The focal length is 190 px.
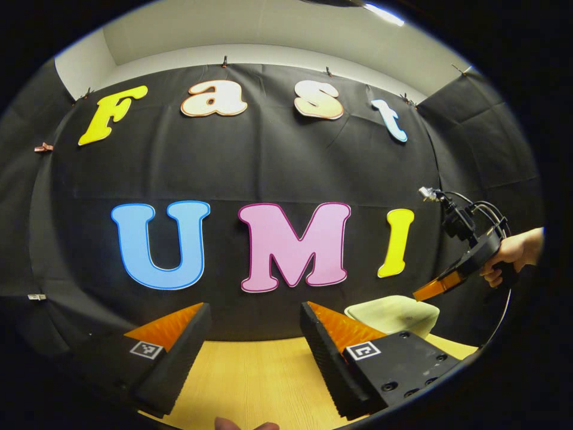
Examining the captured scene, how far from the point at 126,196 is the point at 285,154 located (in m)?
0.52

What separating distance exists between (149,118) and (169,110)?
0.265 ft

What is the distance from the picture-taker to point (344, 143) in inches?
24.31

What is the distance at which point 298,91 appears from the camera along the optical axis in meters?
0.58

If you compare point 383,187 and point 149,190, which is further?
point 383,187

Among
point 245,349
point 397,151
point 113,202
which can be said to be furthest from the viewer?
point 397,151

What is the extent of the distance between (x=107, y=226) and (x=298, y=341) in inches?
33.44

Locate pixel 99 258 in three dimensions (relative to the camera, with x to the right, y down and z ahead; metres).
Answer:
(-0.617, 0.168, 0.393)

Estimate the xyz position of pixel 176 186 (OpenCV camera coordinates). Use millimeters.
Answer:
(-314, -99, 479)

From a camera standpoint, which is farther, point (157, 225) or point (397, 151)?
point (397, 151)

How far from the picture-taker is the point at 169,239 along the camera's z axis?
0.47 m

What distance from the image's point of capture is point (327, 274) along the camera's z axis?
58.9cm

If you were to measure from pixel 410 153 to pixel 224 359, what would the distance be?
3.879ft

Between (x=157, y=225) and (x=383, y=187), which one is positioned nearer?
(x=157, y=225)

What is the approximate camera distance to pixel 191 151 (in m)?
0.49

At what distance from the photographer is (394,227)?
653 mm

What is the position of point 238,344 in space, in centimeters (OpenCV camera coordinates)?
(-16.1, 57.1, 56.4)

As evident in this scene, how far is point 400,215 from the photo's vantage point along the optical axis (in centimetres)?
66.3

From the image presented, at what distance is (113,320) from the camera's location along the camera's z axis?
1.280ft

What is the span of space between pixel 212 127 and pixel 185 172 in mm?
187

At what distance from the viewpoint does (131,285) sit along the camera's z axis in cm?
43.1

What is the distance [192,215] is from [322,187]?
1.327 feet

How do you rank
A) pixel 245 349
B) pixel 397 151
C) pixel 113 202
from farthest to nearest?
pixel 397 151, pixel 245 349, pixel 113 202
